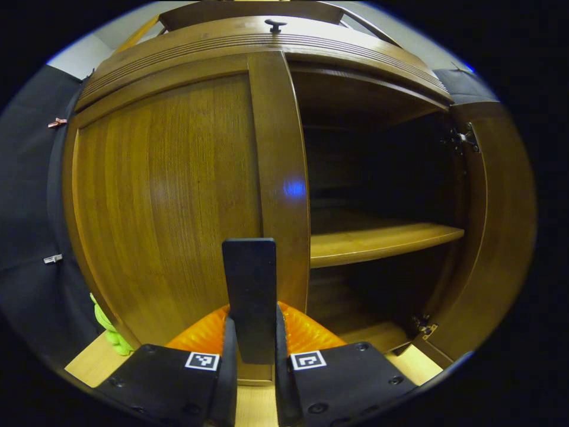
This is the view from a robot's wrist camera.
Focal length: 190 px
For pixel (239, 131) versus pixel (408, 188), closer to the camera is pixel (239, 131).
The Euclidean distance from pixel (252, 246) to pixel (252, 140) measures 9 centimetres.
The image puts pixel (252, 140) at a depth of 13 centimetres.
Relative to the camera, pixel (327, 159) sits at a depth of 48 centimetres.
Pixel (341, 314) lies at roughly 40 centimetres from the camera.
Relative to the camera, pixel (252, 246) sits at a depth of 10 centimetres.
